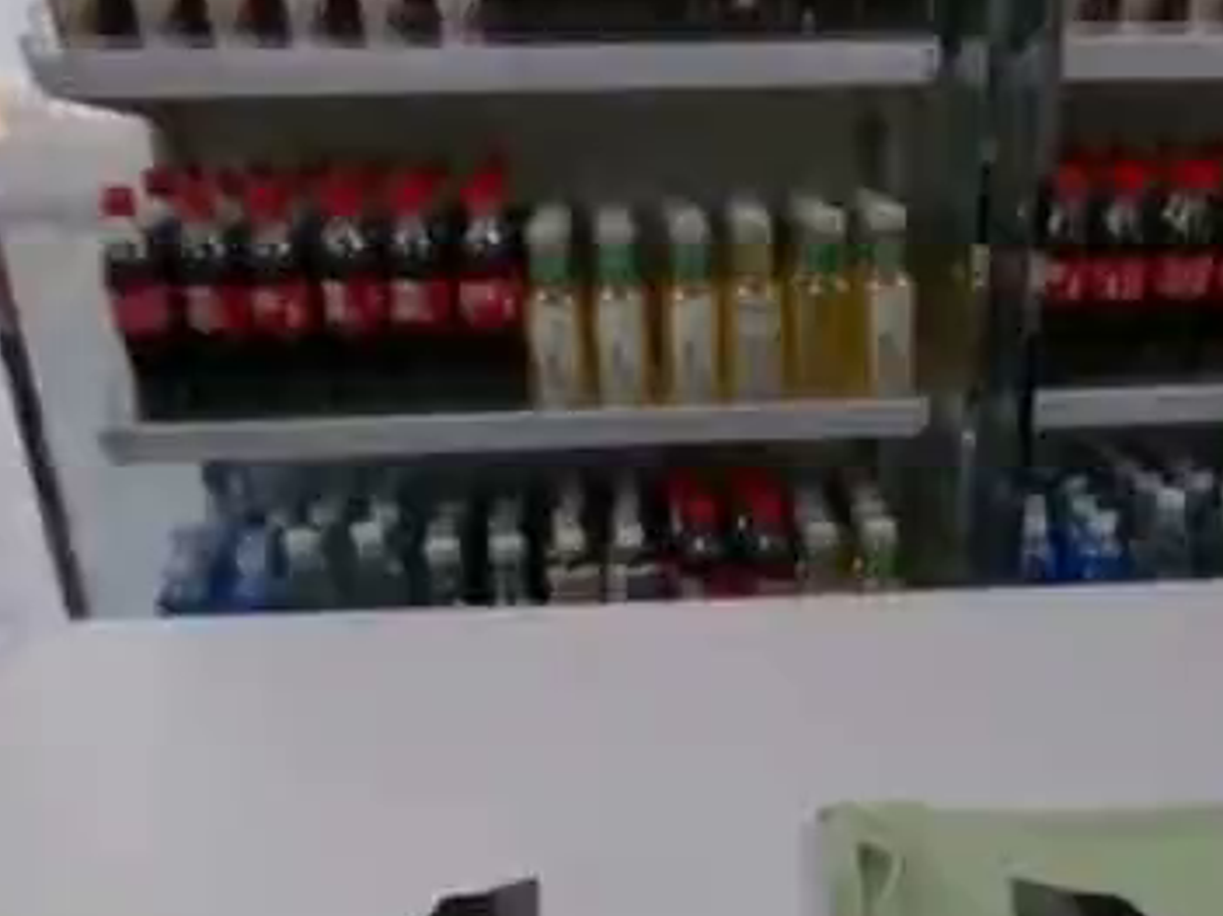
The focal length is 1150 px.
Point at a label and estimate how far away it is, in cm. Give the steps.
Pixel: (691, 311)
Endpoints: (691, 294), (691, 402)
Apparent size = 402 − 294 = 108 px
True size ≈ 11.5 cm
Depth = focal length × true size ÷ apparent size = 1150 × 11.5 ÷ 108 = 122.5 cm
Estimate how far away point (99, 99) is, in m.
1.163
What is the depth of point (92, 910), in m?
0.364
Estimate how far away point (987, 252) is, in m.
1.140
